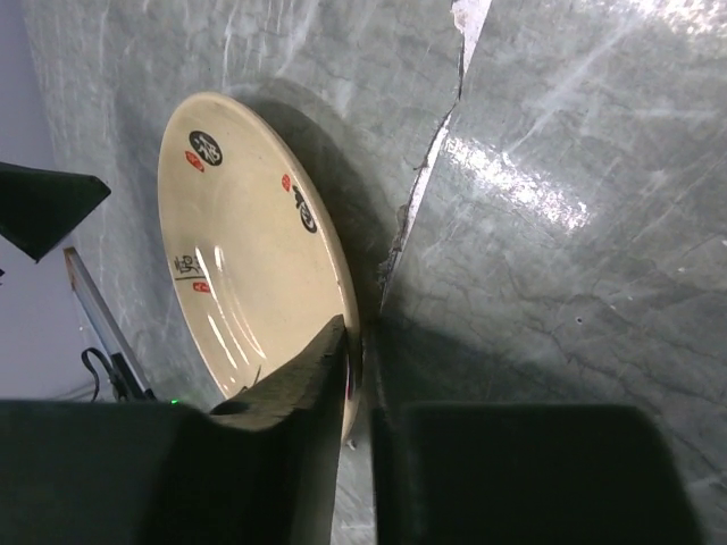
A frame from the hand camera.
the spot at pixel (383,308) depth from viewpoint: 5.8 inches
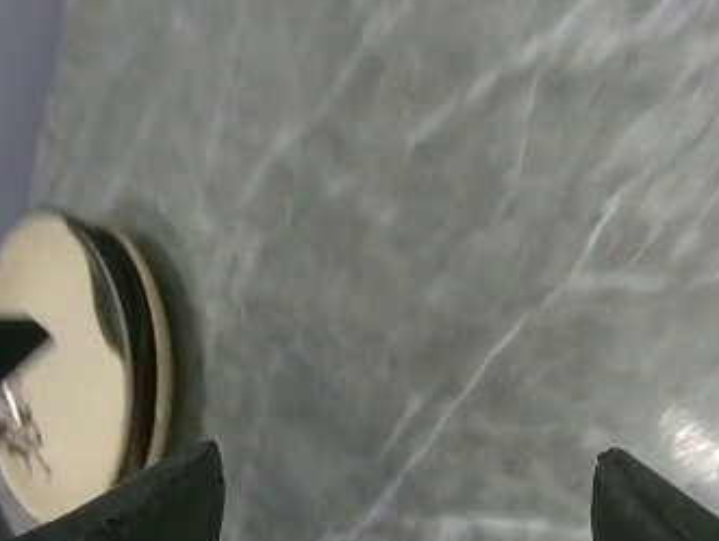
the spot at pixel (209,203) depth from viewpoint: 15.4 inches
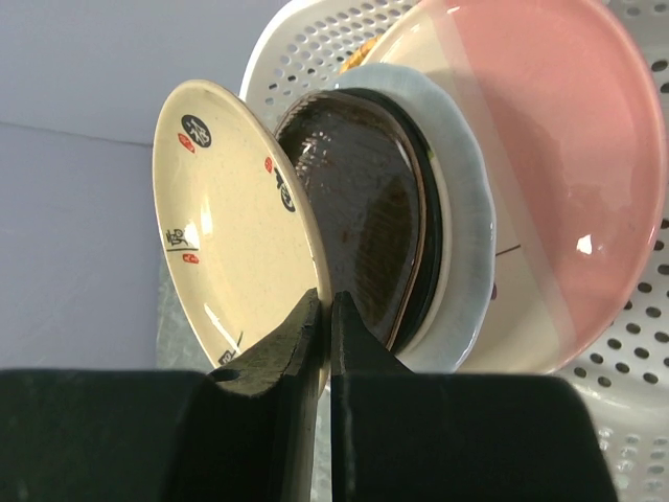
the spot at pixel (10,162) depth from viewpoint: 24.4 inches
